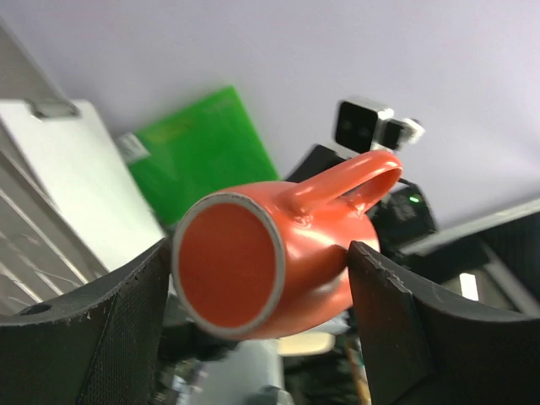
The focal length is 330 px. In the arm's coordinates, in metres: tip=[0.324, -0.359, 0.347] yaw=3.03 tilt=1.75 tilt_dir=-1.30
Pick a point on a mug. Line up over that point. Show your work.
Mug: at (259, 248)
Spot straight below the gripper: left of the image
Offset right in the image ≈ -0.015 m (as if seen from straight overhead; perspective puts the point's pixel right of the landing spot)
Offset up in the image ≈ -0.028 m
Image right, in the arm's axes = (cos(yaw), sin(yaw)) = (cos(3.03), sin(3.03)) = (-0.994, 0.111)
Image up, in the arm's axes = (-sin(yaw), cos(yaw)) = (-0.111, -0.994)
Move = offset right * image right + offset up * image up = -0.015 * (-0.994, 0.111) + (-0.028) * (-0.111, -0.994) = (0.018, 0.026) m
Goal = tip + move = (0.324, -0.359) + (0.018, 0.026) = (0.342, -0.333) m
Length of the move = sqrt(0.018^2 + 0.026^2) = 0.032 m
Lined up to begin with (within 0.02 m)? 0.032 >= 0.02, so no
